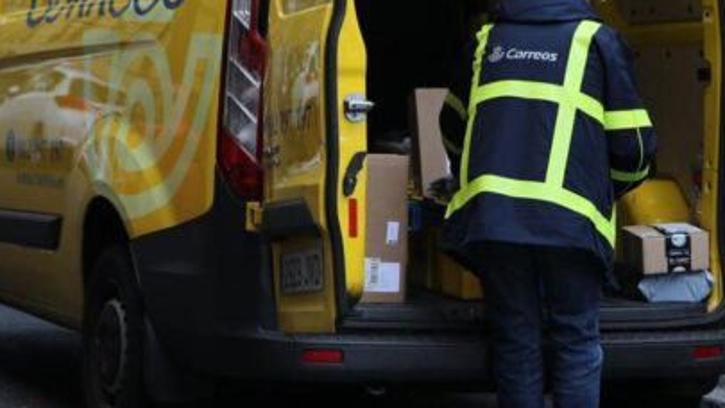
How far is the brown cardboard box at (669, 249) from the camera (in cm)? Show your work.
Endpoints: (618, 252), (709, 245)
Real span ≈ 29.5 cm
Apparent span = √((709 − 618)² + (252 − 245)²) = 91 px
Focal length ≈ 2380 px
Distance from the camera = focal length × real span ÷ apparent span = 2380 × 29.5 ÷ 91 = 771.5 cm
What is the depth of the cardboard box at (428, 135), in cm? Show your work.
Endpoints: (426, 87), (430, 195)
Real span ≈ 36.5 cm
Apparent span = √((430 − 426)² + (195 − 87)²) = 108 px
Distance from the camera = focal length × real span ÷ apparent span = 2380 × 36.5 ÷ 108 = 804.4 cm
